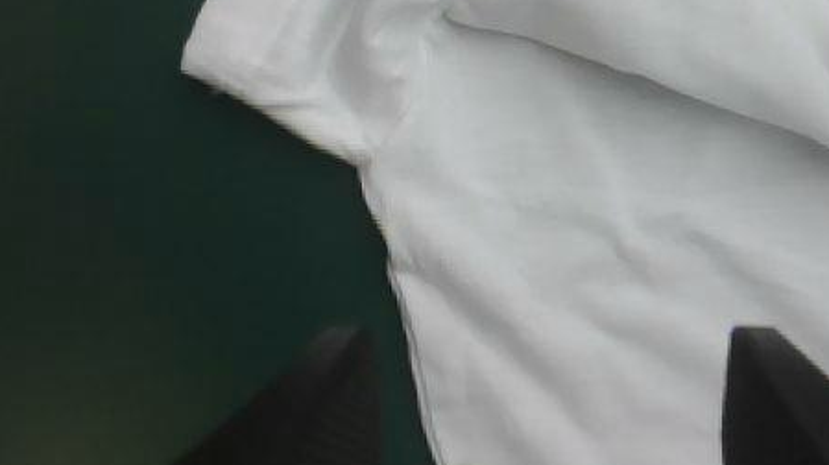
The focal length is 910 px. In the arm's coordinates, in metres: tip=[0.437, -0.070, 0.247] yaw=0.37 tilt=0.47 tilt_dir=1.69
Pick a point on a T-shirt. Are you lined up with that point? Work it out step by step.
T-shirt: pixel (650, 113)
Spot straight below the gripper: (487, 303)
Gap right in the picture ≈ 0.055 m
Gap up in the picture ≈ 0.060 m
Picture right, in the arm's axes = (cos(yaw), sin(yaw)) = (cos(0.37), sin(0.37)) = (0.932, 0.362)
Picture up, in the arm's axes = (-sin(yaw), cos(yaw)) = (-0.362, 0.932)
Move = gap right × picture right + gap up × picture up = 0.055 × (0.932, 0.362) + 0.060 × (-0.362, 0.932) = (0.030, 0.076) m
Target = tip + move = (0.437, -0.070) + (0.030, 0.076) = (0.467, 0.006) m
Length of the move = √(0.030² + 0.076²) = 0.082 m
Lined up (within 0.02 m)? 0.082 ≥ 0.02, so no
